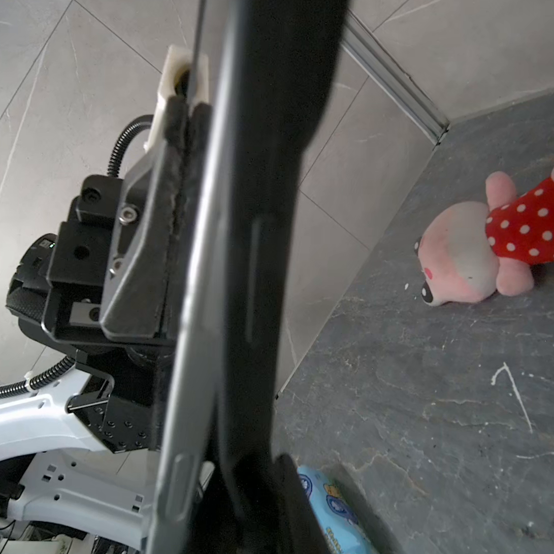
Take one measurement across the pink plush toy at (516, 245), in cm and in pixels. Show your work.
Real size: about 12.5 cm
Edge pixels: (492, 174), (531, 288)
Size in pixels = sqrt((531 - 492)^2 + (288 - 174)^2) = 120 px
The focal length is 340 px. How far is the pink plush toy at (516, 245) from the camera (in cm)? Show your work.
Depth = focal length * real size / size in pixels = 340 * 12.5 / 120 = 35.4 cm
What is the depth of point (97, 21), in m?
0.589
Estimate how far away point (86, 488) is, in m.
0.385
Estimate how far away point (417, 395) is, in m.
0.417
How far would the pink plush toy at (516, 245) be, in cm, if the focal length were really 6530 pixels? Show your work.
Depth = focal length * real size / size in pixels = 6530 * 12.5 / 120 = 680.2 cm
